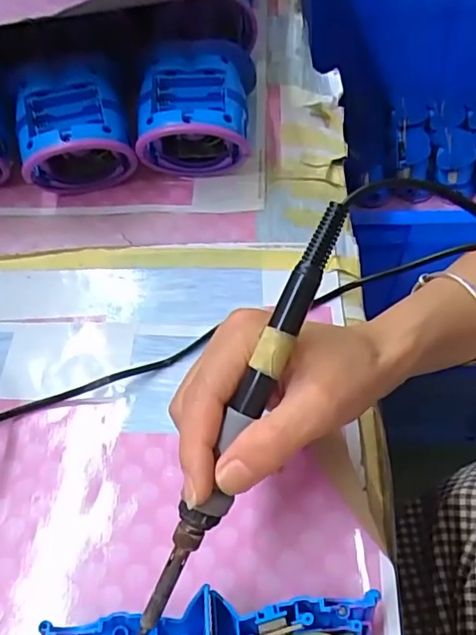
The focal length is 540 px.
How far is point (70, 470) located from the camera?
315 millimetres

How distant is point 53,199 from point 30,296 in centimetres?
9.3

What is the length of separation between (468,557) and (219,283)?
0.298 m

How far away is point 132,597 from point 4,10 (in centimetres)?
41.1

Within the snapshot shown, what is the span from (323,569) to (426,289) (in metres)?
0.166

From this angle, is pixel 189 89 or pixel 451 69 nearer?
pixel 189 89

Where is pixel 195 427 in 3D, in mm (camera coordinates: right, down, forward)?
(-18, 46, 218)

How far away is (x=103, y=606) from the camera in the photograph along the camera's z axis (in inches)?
10.59

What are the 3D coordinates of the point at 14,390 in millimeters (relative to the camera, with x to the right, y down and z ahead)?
(-143, 48, 347)

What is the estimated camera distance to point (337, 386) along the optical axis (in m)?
0.223

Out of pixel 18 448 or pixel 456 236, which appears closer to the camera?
pixel 18 448

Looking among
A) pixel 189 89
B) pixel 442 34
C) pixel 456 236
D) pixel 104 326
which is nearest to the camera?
pixel 104 326

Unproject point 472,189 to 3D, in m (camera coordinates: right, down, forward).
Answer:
(0.371, -0.199, 0.865)

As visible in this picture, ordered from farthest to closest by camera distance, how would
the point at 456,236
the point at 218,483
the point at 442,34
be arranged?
1. the point at 442,34
2. the point at 456,236
3. the point at 218,483

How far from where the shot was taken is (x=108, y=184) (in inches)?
17.29

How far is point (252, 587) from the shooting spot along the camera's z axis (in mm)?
271

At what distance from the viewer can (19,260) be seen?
405 millimetres

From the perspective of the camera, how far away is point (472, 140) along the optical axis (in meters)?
0.852

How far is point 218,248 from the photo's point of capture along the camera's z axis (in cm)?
39.8

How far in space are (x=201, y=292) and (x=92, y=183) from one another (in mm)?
137

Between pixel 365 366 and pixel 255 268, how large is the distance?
0.553 ft

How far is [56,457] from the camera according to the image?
0.320 metres

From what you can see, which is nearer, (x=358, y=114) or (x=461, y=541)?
(x=461, y=541)
